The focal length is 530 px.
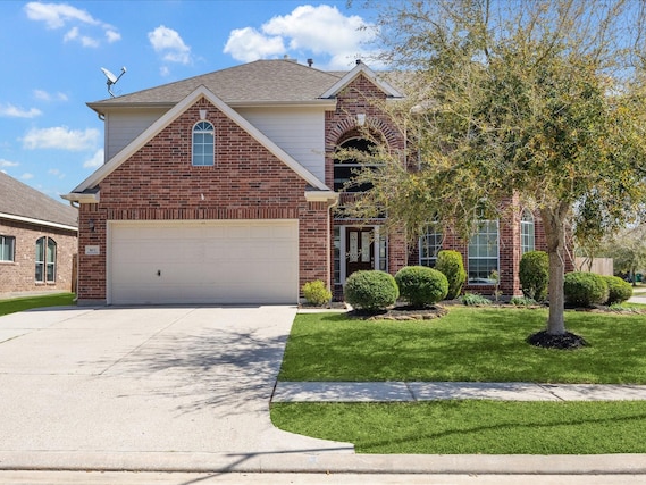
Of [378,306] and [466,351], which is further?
[378,306]

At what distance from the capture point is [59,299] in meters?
19.0

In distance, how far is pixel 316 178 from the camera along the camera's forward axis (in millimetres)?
15226

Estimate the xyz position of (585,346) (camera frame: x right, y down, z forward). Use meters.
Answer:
(4.77, 1.90, 9.68)

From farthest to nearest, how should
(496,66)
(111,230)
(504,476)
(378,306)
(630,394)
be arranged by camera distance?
(111,230) → (378,306) → (496,66) → (630,394) → (504,476)

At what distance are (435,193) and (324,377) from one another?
10.4 ft

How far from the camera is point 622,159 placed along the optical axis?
711 cm

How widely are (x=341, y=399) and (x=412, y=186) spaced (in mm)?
3382

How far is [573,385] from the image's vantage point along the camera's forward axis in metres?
7.35

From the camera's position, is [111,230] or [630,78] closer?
[630,78]

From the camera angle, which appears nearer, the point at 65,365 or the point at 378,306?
the point at 65,365

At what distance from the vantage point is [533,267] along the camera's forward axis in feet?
51.6

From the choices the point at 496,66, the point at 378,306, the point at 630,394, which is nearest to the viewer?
the point at 630,394

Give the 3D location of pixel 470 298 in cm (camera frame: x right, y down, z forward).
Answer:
(426, 161, 1535)

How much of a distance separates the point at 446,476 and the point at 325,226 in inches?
423

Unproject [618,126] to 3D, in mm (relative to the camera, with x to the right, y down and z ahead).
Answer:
(3936, -1544, 7094)

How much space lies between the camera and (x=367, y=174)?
9.82 m

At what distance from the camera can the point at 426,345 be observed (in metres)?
9.72

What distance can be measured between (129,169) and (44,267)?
11.0 meters

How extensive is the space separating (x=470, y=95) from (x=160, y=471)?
21.0 ft

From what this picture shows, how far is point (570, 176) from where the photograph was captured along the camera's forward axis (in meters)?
6.92

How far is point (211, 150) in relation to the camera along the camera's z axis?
15.2 m

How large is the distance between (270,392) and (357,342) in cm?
324
